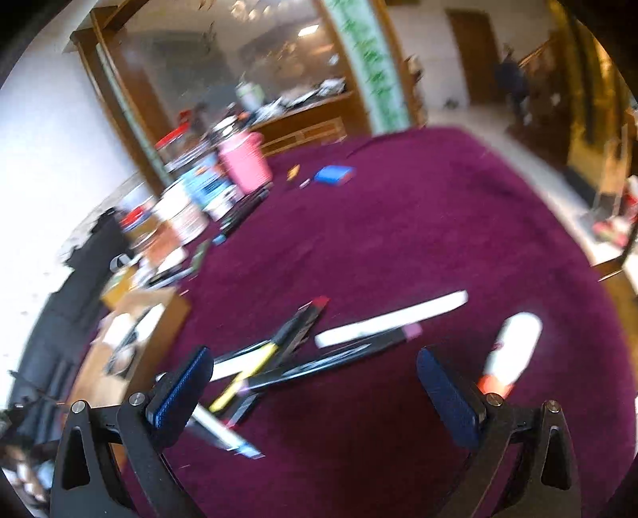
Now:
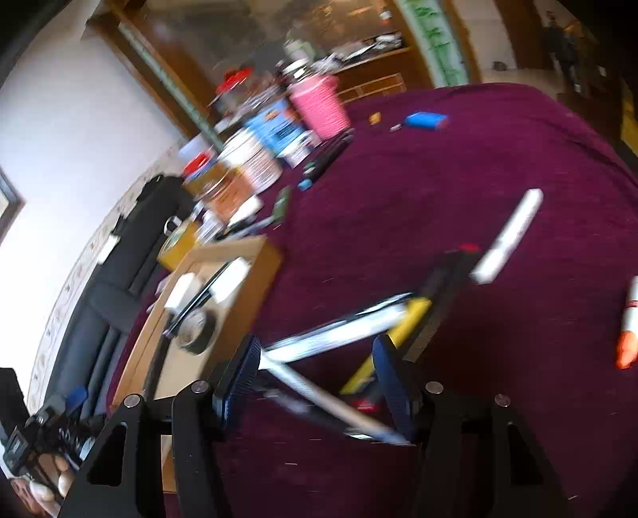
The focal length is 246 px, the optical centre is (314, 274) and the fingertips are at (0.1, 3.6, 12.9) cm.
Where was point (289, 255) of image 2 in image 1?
[195, 304]
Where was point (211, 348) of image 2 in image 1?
[130, 379]
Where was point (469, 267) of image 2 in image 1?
[314, 319]
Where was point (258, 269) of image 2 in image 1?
[168, 315]
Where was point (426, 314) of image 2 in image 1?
[270, 357]
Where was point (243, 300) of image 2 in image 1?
[155, 340]
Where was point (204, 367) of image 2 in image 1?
[126, 389]
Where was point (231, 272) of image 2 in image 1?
[151, 316]
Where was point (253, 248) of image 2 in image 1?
[166, 297]
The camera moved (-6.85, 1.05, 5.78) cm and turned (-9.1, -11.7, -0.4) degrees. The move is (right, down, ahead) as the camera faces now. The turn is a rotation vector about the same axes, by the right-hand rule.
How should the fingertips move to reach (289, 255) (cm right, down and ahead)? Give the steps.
Same point in image 1: (195, 304)
Lens distortion: too large to triangulate
Estimated depth ≈ 28.2 cm
Right of the camera = (x - centre x) · depth / focal length = (289 - 314) · 28.2 / 246 = -2.9 cm
Down from the camera = (y - centre y) · depth / focal length = (255 - 274) · 28.2 / 246 = -2.2 cm
Offset = (right, down, depth) - fingertips = (-2.9, -2.2, 28.2) - (0.1, 3.6, 12.9) = (-3.0, -5.8, 15.3) cm
Between the fingers? no
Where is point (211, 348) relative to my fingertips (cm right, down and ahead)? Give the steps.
Same point in image 1: (130, 379)
Lens distortion: too large to triangulate
Estimated depth ≈ 19.2 cm
Right of the camera ≈ -9.0 cm
Down from the camera ≈ 6.4 cm
Offset = (right, down, depth) - fingertips = (-9.0, 6.4, 19.2) - (0.1, 3.6, 12.9) = (-9.1, 2.8, 6.3) cm
Between the fingers? no
